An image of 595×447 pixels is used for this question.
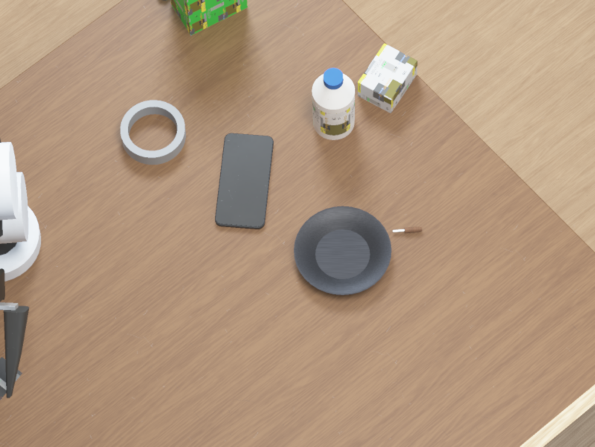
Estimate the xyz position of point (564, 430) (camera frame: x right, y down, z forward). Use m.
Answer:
(0.355, 0.275, 3.349)

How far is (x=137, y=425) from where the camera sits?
3.651 metres

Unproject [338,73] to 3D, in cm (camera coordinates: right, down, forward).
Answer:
(6.1, -22.3, 373.5)

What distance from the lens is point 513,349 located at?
3691 millimetres

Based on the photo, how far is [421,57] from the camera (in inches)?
193.08

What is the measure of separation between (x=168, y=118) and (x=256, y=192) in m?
0.190

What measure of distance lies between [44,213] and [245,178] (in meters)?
0.307

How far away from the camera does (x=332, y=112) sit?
12.352 ft

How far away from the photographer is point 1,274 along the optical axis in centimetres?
335.0

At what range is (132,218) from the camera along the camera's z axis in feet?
12.449

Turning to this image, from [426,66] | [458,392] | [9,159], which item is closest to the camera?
[9,159]

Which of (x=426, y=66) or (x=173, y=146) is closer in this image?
(x=173, y=146)

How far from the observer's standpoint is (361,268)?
3.747 m

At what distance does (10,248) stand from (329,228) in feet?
1.560

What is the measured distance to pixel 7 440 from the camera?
3644 mm

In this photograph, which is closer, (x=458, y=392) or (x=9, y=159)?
(x=9, y=159)

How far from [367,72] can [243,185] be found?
0.846 ft
